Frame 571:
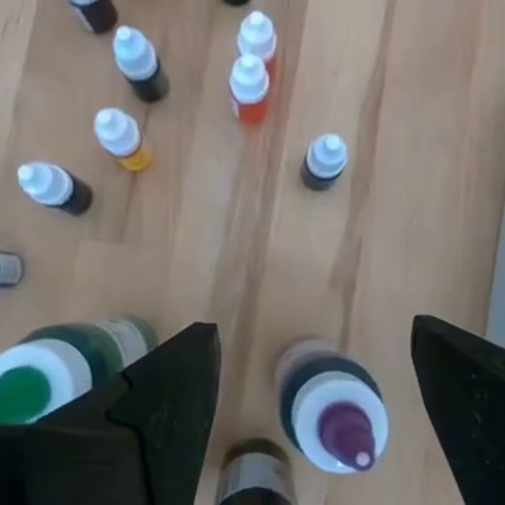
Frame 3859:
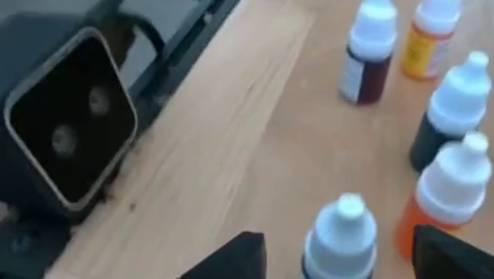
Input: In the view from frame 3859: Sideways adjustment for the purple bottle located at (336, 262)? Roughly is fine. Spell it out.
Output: left two millimetres
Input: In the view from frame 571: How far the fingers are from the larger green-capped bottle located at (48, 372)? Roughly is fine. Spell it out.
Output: seventy-nine millimetres
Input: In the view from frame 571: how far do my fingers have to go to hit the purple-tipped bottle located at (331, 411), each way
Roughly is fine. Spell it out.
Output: right five millimetres, down thirty millimetres, forward eight millimetres
